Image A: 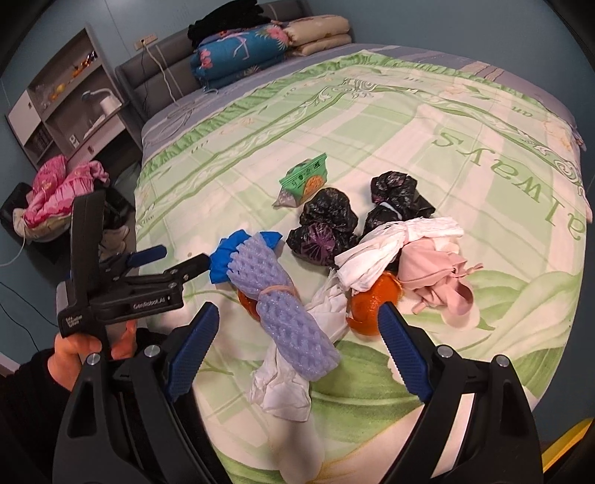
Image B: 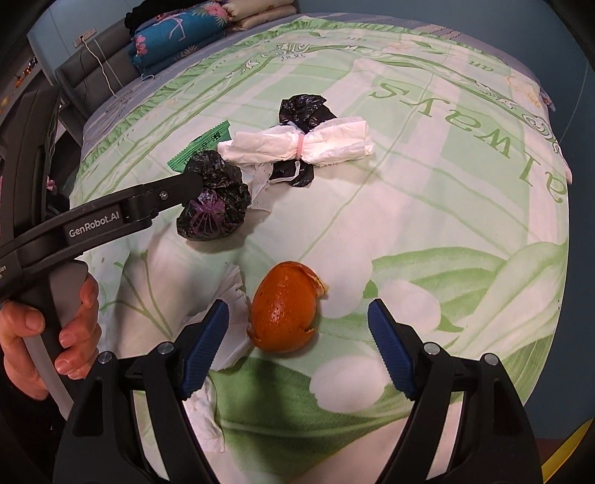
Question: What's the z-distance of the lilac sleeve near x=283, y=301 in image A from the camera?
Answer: 0.159 metres

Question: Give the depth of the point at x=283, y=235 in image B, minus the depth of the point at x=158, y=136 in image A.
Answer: -0.718 metres

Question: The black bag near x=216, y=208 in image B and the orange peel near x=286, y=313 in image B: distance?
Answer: 0.098 metres

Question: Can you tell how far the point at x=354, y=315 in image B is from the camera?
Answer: 0.150 metres

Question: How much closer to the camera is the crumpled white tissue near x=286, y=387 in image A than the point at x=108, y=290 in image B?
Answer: 0.036 metres

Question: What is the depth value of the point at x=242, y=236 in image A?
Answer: 0.274 metres

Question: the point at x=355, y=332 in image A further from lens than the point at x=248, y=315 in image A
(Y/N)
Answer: N

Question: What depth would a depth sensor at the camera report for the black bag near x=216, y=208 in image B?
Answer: 0.172 metres

